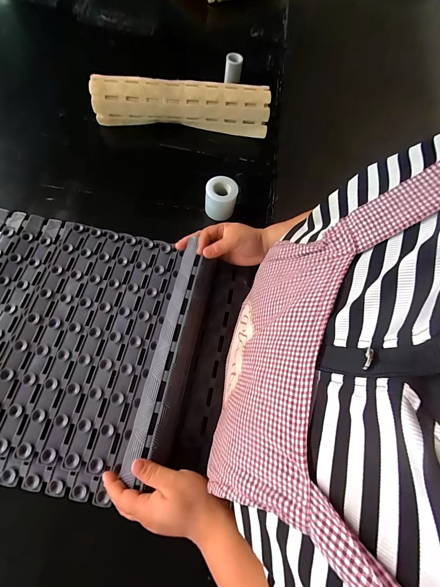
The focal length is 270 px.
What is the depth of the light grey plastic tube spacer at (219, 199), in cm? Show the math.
Edges: (221, 175), (221, 221)
Actual span ~ 9.7 cm
Span in the image = 221 - 175 = 46 px
Depth = focal length * actual span / span in the image = 270 * 9.7 / 46 = 56.9 cm
